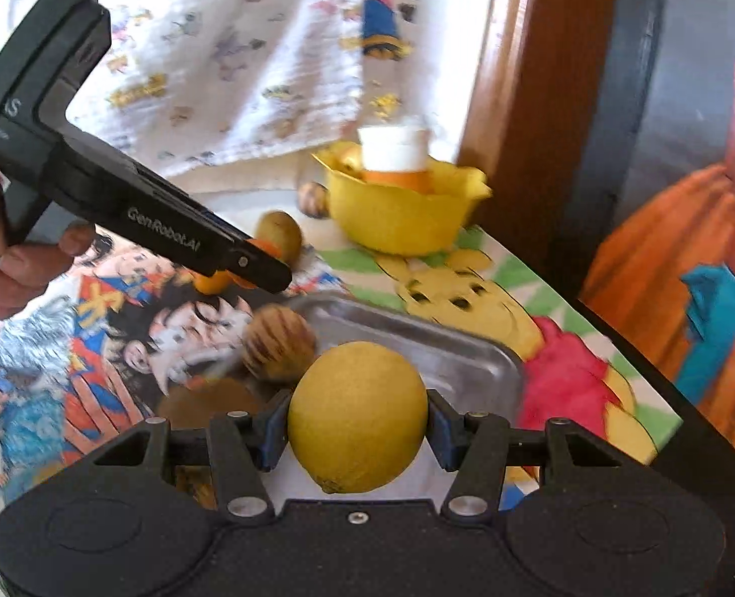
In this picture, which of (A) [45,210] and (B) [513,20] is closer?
(A) [45,210]

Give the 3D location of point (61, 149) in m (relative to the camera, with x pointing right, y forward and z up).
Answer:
(-0.108, 0.093, 0.054)

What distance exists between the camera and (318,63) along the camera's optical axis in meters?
0.407

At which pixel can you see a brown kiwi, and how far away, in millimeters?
(208,405), 178 millimeters

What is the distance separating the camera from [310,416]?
10.8 cm

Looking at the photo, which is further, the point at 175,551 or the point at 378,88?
the point at 378,88

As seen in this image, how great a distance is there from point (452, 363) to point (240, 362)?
0.161m

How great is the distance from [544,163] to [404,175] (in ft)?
0.937

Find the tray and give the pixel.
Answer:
(435, 342)

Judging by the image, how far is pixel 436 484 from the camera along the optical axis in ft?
0.653

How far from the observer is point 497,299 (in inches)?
15.88

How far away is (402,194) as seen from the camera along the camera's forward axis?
36.1 centimetres

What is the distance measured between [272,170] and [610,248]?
0.560 m

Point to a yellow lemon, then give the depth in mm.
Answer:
(357, 415), 106 mm

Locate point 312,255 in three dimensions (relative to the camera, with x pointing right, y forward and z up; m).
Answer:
(-0.059, 0.403, 0.047)

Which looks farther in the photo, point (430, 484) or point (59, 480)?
point (430, 484)

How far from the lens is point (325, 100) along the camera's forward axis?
1.450 feet

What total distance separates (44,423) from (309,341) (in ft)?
0.679

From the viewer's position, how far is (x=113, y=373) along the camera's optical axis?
234mm

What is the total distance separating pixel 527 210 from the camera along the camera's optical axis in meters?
0.575

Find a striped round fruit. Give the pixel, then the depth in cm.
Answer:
(277, 342), 23.3 cm
